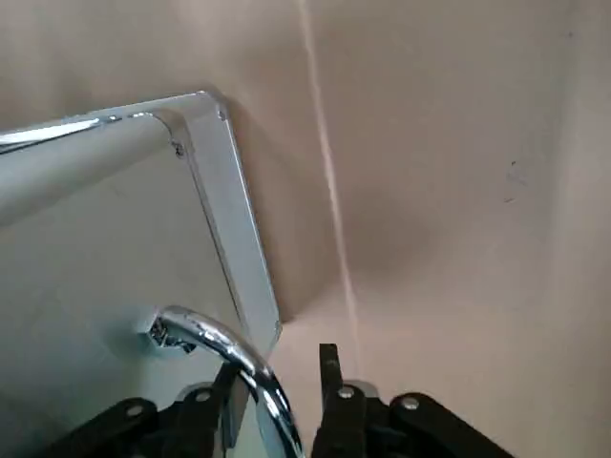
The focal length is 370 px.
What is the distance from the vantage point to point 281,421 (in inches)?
5.67

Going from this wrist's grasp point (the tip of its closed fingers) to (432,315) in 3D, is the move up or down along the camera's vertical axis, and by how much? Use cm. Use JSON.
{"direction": "down", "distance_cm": 2.4}

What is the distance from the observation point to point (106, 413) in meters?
0.101

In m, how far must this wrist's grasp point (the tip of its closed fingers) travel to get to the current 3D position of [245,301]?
0.155

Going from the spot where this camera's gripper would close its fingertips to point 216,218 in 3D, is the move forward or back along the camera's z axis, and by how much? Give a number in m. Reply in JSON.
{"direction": "forward", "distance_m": 0.102}

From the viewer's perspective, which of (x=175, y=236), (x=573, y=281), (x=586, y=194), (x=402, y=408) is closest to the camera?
(x=402, y=408)

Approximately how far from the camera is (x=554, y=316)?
30.6cm

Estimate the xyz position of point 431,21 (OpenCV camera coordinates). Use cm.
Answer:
(8.0, -13.4, 23.5)

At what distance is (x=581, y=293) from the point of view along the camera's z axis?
0.290 m

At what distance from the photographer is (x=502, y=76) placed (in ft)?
0.781

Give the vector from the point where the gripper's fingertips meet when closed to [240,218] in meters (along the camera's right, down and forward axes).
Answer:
(-0.047, -0.065, 0.150)

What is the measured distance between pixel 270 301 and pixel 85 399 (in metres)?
0.244

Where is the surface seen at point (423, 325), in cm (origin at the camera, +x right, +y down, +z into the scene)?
(11.0, 9.0, 34.8)

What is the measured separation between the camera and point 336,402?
0.104m

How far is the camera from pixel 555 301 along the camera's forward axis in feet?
0.985

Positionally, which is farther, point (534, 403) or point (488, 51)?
point (534, 403)

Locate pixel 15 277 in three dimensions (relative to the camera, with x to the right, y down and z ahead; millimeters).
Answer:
(-82, 13, 103)

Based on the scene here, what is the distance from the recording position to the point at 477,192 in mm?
277

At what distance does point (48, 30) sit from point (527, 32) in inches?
14.62

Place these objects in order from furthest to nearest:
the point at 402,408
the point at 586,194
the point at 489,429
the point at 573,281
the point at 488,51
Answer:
the point at 489,429, the point at 573,281, the point at 586,194, the point at 488,51, the point at 402,408

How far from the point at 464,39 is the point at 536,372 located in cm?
29.5

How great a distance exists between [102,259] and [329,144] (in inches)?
7.81

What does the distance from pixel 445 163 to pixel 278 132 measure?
13.2 centimetres

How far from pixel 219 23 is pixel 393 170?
0.562 ft

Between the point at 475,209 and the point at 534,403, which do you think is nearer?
the point at 475,209

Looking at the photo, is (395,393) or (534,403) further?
(395,393)

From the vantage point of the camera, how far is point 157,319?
15.8 cm
